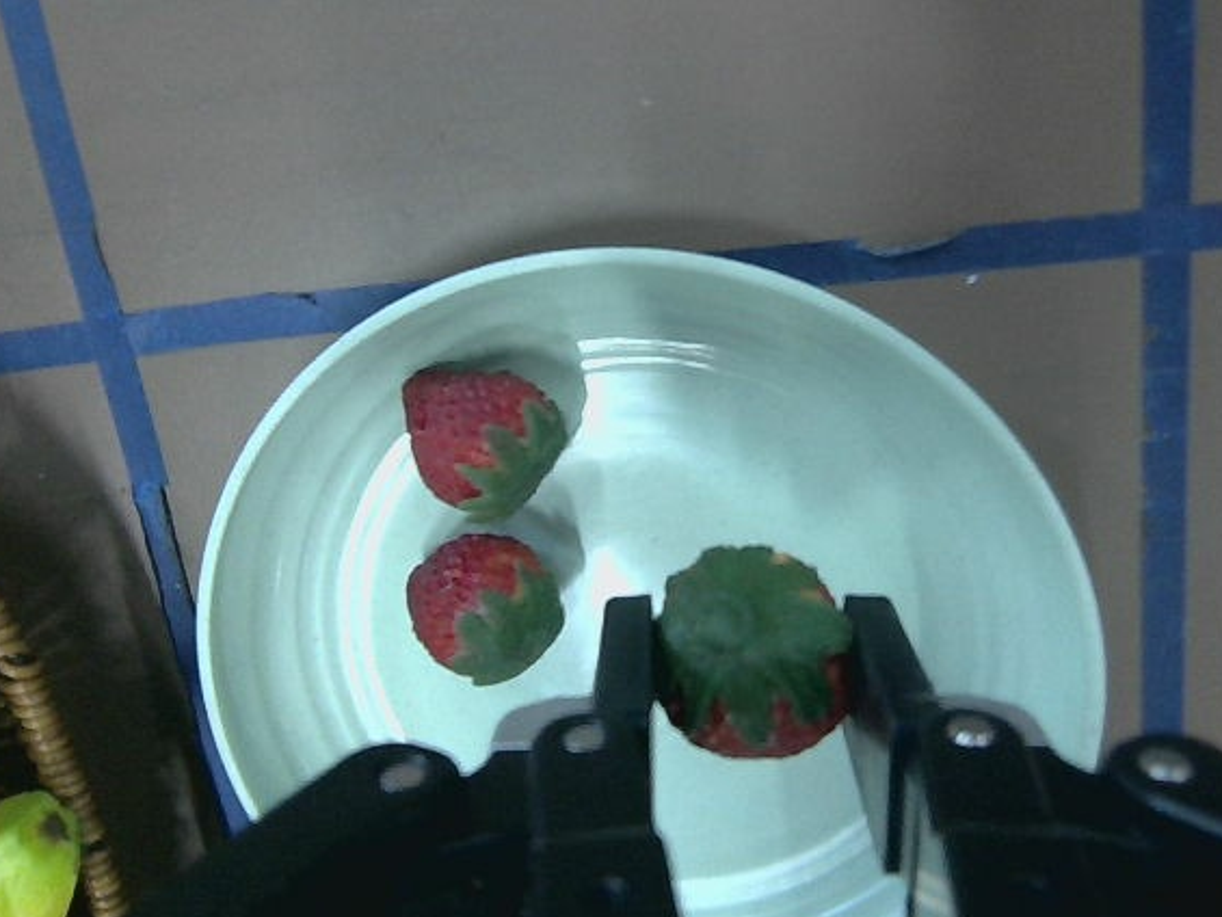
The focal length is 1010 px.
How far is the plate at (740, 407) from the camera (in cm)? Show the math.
Physical size ≈ 17.6 cm
Edges: (206, 546), (1052, 493)
Size in the image = √((1052 - 206)² + (546 - 493)²) = 848 px
Distance = focal length · physical size / size in the image = 1010 · 17.6 / 848 = 21.0 cm
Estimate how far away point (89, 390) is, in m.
0.239
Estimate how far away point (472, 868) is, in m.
0.102
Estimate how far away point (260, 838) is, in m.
0.095
